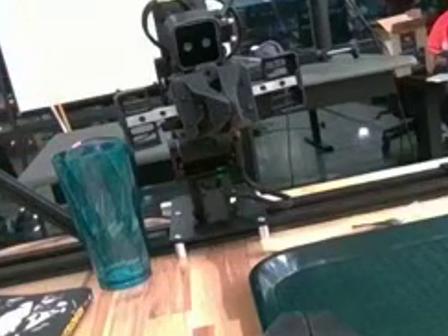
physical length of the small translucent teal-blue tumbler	0.17 m
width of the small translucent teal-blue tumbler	0.07 m
